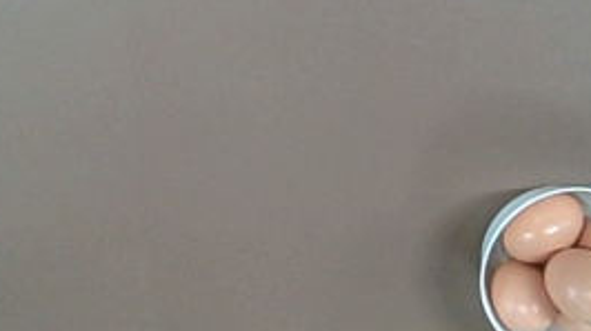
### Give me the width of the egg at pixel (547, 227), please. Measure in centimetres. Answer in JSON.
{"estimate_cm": 3.3}

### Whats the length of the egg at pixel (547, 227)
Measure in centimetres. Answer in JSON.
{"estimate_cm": 5.6}

